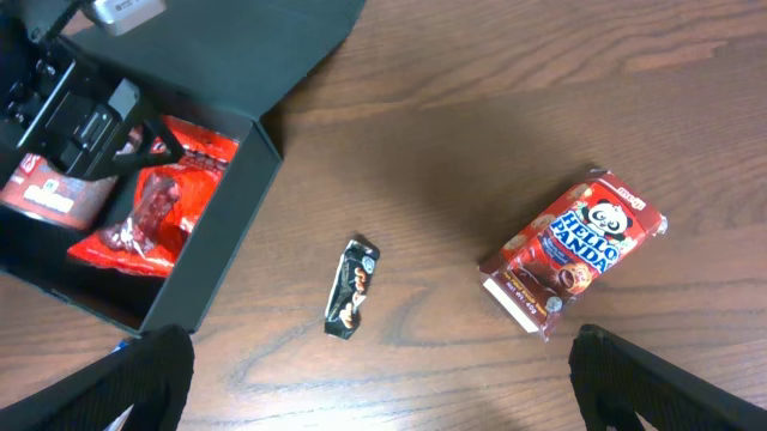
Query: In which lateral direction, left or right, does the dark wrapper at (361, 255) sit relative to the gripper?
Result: left
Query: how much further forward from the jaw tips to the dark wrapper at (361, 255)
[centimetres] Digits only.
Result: 22.3
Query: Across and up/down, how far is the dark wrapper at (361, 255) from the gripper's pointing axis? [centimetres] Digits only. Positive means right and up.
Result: -1.8, -10.4
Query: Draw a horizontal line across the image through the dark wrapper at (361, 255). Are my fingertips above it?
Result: no
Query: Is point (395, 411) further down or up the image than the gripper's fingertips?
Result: down
